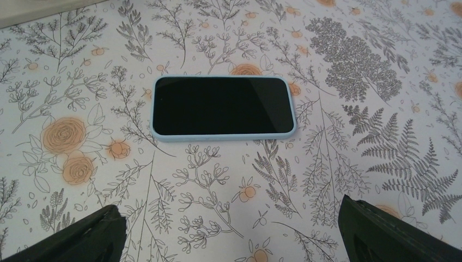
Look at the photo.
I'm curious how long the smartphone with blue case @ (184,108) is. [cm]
15.1 centimetres or so.

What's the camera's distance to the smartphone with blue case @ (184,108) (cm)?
Around 24.3 centimetres.

